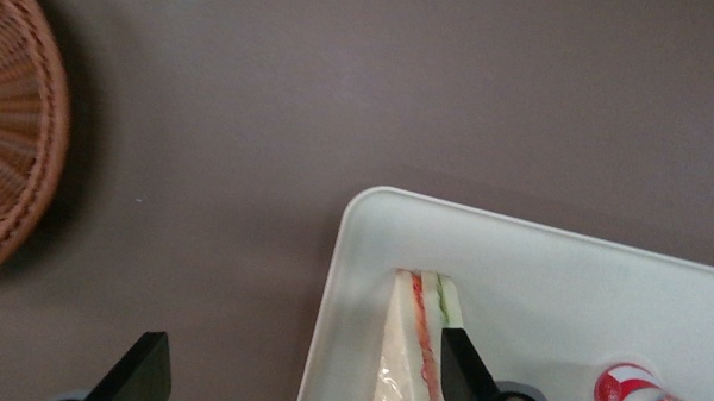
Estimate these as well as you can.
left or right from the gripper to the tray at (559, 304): right
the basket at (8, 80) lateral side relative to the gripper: left
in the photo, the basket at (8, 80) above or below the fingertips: above
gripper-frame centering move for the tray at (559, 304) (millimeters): 191 right / 89 down
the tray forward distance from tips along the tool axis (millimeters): 189
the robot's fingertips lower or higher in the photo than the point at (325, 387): higher
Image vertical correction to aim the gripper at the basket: up
